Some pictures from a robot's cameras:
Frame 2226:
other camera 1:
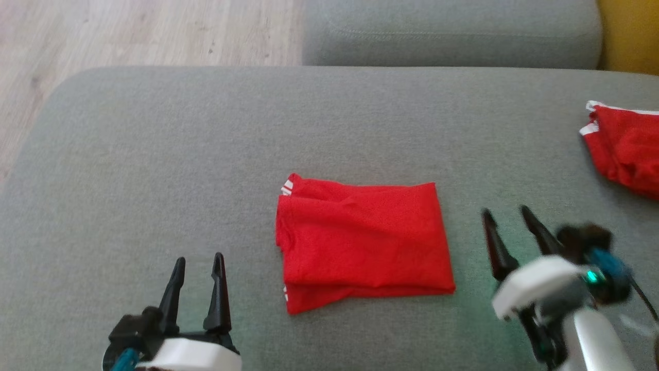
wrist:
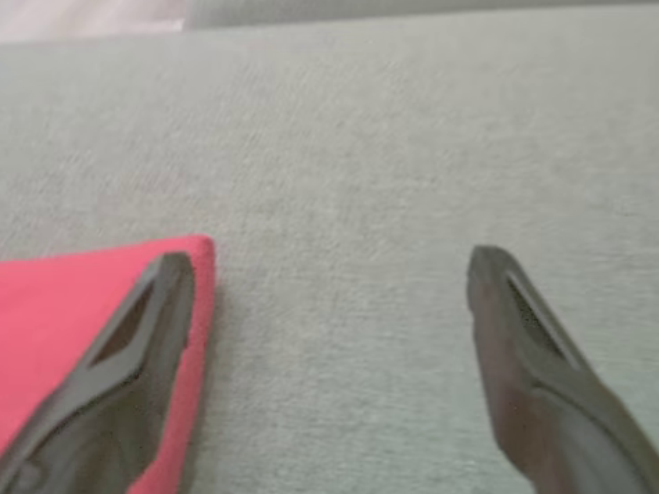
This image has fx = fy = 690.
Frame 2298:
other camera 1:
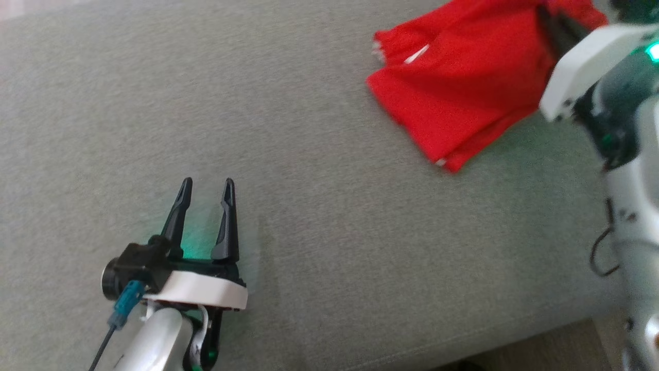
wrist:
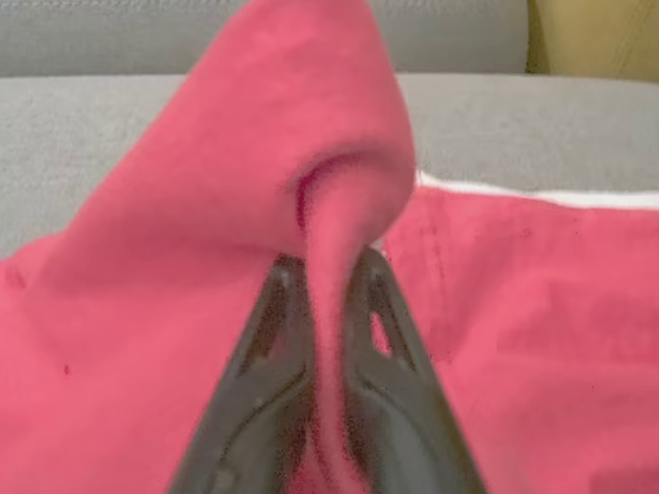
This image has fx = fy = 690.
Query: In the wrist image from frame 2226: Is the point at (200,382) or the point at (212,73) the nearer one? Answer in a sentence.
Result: The point at (200,382) and the point at (212,73) differ in depth, and the closer of them is the point at (200,382).
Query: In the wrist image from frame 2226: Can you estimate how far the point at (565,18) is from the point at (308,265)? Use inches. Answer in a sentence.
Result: In the real scene, the point at (308,265) and the point at (565,18) are separated by 8.7 in, point to point.
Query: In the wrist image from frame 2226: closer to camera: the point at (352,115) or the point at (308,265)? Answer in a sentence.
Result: Of the point at (352,115) and the point at (308,265), the one in front from the camera's view is the point at (308,265).
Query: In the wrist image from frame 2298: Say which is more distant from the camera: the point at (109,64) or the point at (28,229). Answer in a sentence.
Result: Between the point at (109,64) and the point at (28,229), the one lying at greater depth is the point at (109,64).
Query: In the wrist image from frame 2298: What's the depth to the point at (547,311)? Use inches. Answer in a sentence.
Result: Looking through the camera, the point at (547,311) is about 8.5 in away.
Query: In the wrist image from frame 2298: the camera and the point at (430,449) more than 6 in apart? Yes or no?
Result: No.
